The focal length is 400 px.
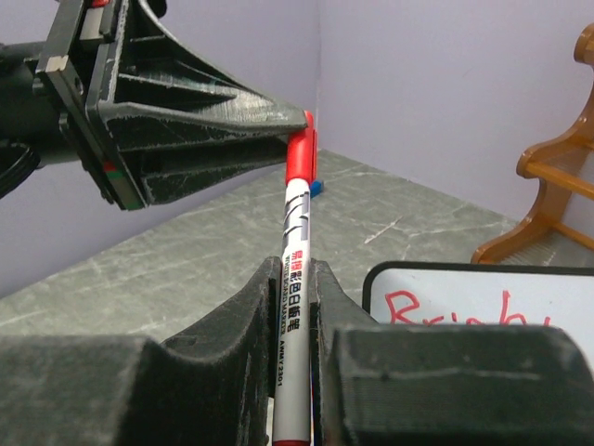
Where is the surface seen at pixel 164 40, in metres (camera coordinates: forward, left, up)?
(0.195, 0.063, 0.088)

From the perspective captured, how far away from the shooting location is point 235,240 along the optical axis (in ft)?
2.052

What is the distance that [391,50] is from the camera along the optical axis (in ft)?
2.317

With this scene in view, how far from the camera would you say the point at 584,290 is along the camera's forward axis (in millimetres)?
259

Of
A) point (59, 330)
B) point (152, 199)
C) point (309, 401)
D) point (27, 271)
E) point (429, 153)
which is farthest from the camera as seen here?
point (429, 153)

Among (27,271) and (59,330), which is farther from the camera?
(27,271)

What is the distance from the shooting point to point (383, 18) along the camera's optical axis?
0.692 metres

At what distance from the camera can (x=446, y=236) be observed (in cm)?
62.2

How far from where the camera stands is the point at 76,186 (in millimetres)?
571

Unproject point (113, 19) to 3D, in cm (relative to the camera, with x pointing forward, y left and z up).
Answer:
(18.3, 8.2, 9.1)

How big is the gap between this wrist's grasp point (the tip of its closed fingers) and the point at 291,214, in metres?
0.023

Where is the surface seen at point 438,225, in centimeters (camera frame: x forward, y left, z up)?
(64.9, -23.2, -0.4)

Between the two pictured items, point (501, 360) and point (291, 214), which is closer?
point (501, 360)

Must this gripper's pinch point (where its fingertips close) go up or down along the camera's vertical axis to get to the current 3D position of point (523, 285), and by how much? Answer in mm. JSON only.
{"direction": "down", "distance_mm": 24}

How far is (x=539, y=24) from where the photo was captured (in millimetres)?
528

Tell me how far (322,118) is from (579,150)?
1.654 ft

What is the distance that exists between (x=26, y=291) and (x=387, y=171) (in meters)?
0.633

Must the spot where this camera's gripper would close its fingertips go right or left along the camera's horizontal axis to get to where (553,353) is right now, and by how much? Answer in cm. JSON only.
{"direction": "right", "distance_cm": 2.1}

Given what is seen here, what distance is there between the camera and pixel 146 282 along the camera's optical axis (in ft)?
1.810

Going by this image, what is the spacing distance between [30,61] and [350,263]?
0.460 meters

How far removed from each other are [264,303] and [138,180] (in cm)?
11.1

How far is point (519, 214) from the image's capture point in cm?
65.0

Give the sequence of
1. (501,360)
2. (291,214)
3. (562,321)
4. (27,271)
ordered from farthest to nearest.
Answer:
(27,271) > (562,321) > (291,214) > (501,360)

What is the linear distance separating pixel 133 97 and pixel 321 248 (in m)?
0.455

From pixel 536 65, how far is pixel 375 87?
11.17 inches

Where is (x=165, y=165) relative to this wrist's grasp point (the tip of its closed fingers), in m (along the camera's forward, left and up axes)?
(0.038, 0.061, 0.044)

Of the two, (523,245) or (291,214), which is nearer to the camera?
(291,214)
